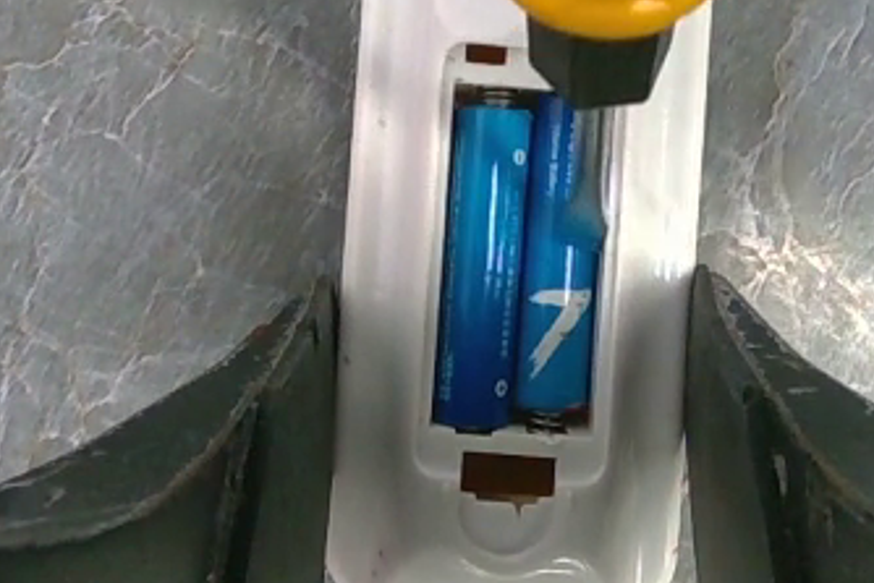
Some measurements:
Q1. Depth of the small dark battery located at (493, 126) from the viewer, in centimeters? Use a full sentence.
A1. The small dark battery located at (493, 126) appears at a camera distance of 13.4 cm.

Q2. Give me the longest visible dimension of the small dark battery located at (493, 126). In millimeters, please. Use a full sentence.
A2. From one end to the other, the small dark battery located at (493, 126) is roughly 45 mm.

